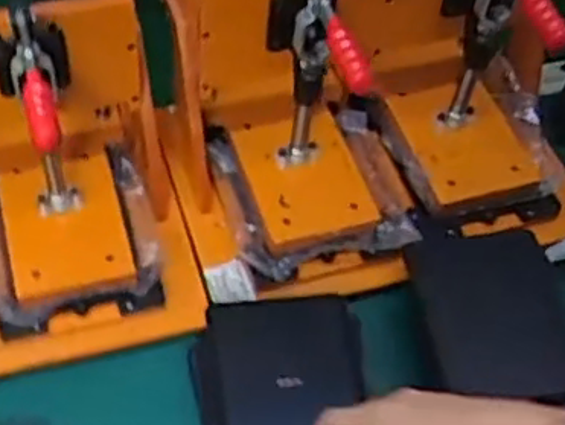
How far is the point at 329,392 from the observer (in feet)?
2.26

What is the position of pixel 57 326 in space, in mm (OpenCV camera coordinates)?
(-194, 98, 741)

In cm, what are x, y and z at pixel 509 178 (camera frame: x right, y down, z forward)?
(20.4, -3.0, 81.9)

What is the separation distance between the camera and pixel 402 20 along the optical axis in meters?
0.75

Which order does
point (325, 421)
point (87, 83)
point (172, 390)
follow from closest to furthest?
point (325, 421), point (87, 83), point (172, 390)

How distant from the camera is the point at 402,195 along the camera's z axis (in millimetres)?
824

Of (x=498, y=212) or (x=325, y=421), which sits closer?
(x=325, y=421)

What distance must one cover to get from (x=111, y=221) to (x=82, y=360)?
12.3 centimetres

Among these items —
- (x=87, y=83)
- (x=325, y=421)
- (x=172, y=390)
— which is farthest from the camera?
(x=172, y=390)

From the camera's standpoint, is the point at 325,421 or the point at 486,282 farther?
the point at 486,282

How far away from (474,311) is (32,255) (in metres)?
0.40

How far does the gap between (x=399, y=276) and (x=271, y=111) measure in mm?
217

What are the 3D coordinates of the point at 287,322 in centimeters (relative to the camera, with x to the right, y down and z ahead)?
(0.3, 9.0, 72.2)

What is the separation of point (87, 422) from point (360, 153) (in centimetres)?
35.0

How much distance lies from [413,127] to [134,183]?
0.27 meters

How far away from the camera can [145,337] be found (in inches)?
29.91

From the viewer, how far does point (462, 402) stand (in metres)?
0.50

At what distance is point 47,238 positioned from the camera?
0.75 metres

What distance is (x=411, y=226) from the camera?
79.1 centimetres

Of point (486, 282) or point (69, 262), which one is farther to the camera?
point (486, 282)

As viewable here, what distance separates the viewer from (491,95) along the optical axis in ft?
2.79

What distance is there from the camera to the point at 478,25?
74.0cm

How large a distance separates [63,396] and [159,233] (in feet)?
0.57
